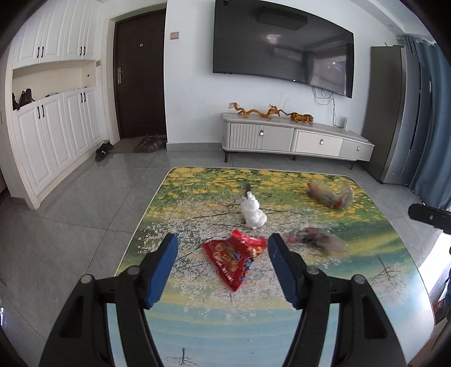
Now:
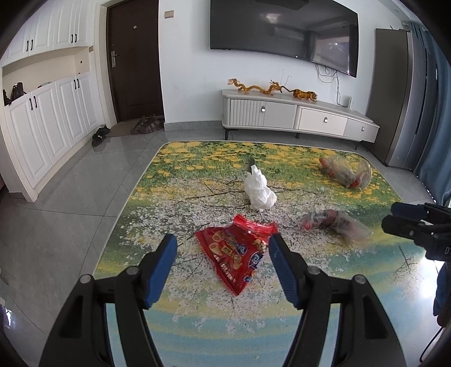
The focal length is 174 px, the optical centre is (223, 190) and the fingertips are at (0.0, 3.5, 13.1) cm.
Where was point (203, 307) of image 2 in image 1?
[208, 300]
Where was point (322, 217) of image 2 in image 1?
[305, 233]
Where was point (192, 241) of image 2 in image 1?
[199, 251]
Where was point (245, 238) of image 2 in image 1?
[240, 247]
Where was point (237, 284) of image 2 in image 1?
[234, 283]
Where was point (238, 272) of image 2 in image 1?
[235, 273]
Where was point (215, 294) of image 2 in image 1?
[217, 291]
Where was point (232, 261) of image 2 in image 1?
[231, 266]
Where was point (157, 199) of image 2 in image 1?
[169, 217]
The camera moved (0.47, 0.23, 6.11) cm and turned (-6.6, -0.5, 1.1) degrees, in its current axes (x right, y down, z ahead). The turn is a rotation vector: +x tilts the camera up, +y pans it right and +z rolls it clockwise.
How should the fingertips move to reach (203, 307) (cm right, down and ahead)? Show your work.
In image 1: (208, 300)
Lens distortion: significant, but it mostly cancels in the depth
Corrected for the turn = (208, 300) rotated by (6.6, 0.5, -1.1) degrees = (212, 274)
Disparity in y = 274 − 307 = -33 px
Pixels from centre = 274 − 190 = 84 px
Depth = (focal length × move down − pixels from centre × move ahead) ÷ disparity = (174 × 0.23 − 84 × 6.11) ÷ (-33) = (40.02 − 513.24) ÷ (-33) = -473.22 ÷ (-33) = 14.3 cm
Right of the camera ≈ -1.9 cm
Down from the camera ≈ 11.6 cm
From the fingertips = (right, down, depth) − fingertips = (-1.9, 11.6, 14.3) − (0.0, 3.5, 13.1) = (-1.9, 8.1, 1.2) cm
Between the fingers? no
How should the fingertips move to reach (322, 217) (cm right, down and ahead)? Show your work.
In image 1: (305, 233)
Lens distortion: too large to triangulate
Depth by eye ≈ 21.0 cm
Right of the camera ≈ 13.8 cm
Down from the camera ≈ 3.7 cm
From the fingertips = (right, down, depth) − fingertips = (13.8, 3.7, 21.0) − (0.0, 3.5, 13.1) = (13.8, 0.2, 7.9) cm
Between the fingers? no
